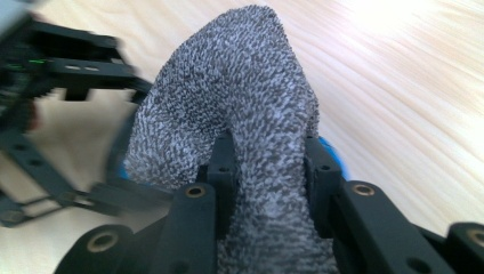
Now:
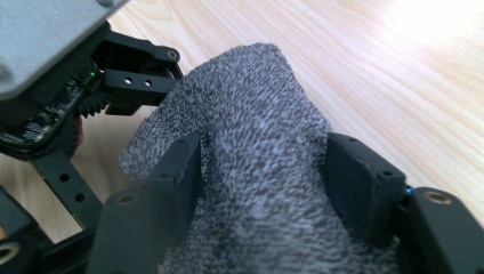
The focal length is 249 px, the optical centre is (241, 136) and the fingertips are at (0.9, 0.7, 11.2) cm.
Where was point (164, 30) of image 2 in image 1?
[118, 21]
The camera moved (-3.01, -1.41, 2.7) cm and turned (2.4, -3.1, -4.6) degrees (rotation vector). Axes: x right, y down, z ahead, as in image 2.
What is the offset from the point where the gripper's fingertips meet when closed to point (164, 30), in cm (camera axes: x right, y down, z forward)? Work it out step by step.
Match in image 1: (118, 21)
Lens distortion: small
Without the rotation = (118, 21) rotated by (-2.4, 3.1, 4.6) degrees = (145, 27)
Parallax in x = 145 - 164 = -19 px
Pixels from centre = 145 - 241 = -96 px
Depth = (focal length * move right - pixels from centre * move ahead) / parallax = (249 * (-3.01) - (-96) * 2.7) / (-19) = (-749.49 - (-259.2)) / (-19) = -490.29 / (-19) = 25.8 cm
Right of the camera = (x - centre x) * depth / focal length = (164 - 241) * 25.8 / 249 = -8.0 cm
Down from the camera = (y - centre y) * depth / focal length = (30 - 136) * 25.8 / 249 = -11.0 cm
From the fingertips = (right, down, depth) - fingertips = (-8.0, -11.0, 25.8) - (0.9, 0.7, 11.2) = (-8.9, -11.7, 14.6) cm
Would the fingertips close on that exact spot? no
